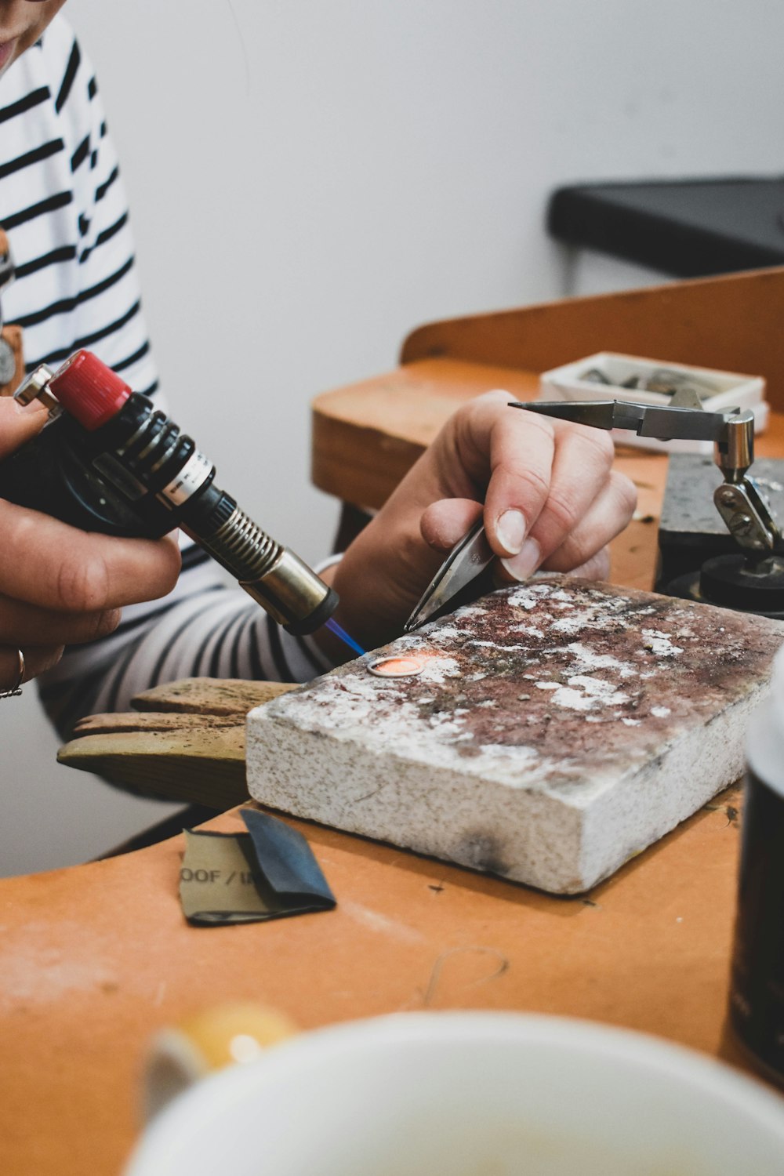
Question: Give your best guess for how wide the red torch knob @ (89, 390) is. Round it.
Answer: 1 in

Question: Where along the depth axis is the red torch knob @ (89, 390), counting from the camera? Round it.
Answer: 22 in

